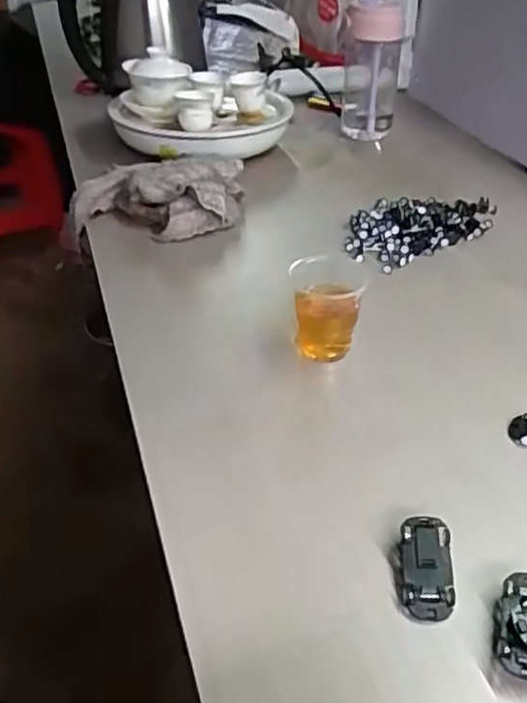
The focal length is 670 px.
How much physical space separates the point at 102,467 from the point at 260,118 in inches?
37.97

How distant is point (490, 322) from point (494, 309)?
0.079ft

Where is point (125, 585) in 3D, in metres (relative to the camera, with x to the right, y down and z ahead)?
(-0.264, 0.452, 1.297)

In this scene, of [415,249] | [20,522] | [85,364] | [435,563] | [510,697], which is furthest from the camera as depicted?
[85,364]

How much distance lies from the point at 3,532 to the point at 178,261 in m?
0.939

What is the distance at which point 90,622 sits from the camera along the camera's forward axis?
4.133 feet

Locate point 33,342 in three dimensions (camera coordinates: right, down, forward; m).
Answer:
(-0.577, -0.021, 1.755)

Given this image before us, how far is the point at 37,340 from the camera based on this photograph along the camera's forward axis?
175.6cm

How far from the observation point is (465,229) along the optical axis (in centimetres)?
77.2

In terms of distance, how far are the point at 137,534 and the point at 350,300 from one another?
100.1cm

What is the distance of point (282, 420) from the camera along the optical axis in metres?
0.525

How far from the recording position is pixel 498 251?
29.21 inches

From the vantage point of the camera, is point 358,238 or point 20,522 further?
point 20,522

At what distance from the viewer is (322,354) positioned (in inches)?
22.99

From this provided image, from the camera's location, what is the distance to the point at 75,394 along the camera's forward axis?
1.713 meters

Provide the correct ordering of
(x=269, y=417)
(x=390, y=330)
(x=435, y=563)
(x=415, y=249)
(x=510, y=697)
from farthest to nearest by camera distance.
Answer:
(x=415, y=249) > (x=390, y=330) > (x=269, y=417) > (x=435, y=563) > (x=510, y=697)

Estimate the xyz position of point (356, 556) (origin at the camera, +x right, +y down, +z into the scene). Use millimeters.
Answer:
(59, 130, 412)

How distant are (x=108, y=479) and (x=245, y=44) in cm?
96.0

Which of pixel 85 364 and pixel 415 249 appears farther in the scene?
pixel 85 364

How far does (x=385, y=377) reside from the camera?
0.559 metres

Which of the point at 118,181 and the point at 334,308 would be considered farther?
the point at 118,181

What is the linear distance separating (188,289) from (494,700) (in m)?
0.471

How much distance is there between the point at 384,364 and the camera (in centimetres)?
57.3
